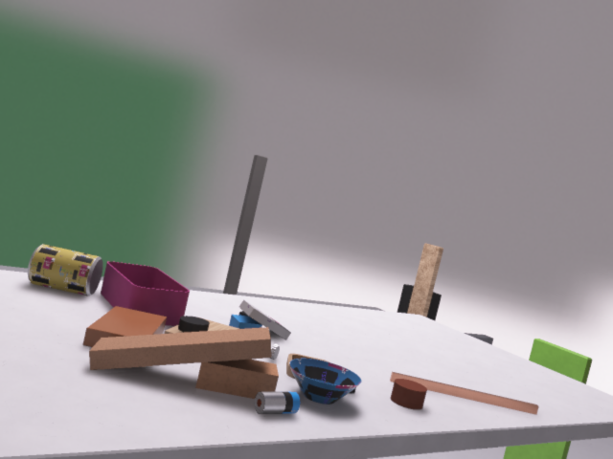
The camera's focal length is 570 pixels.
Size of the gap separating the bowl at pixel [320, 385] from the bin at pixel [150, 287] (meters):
0.262 m
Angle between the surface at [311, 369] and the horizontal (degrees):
53 degrees
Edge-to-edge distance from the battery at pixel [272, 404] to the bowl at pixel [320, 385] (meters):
0.034 m
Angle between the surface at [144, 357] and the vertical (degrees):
0 degrees
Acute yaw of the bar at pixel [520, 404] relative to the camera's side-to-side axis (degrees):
1 degree
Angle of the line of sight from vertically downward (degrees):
87 degrees
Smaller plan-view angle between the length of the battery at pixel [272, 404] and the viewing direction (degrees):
57 degrees
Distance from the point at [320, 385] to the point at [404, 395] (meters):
0.159 m
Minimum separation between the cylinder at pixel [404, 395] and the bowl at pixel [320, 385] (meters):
0.075 m
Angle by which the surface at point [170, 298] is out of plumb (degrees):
0 degrees
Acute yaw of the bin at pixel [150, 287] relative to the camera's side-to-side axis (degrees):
56 degrees
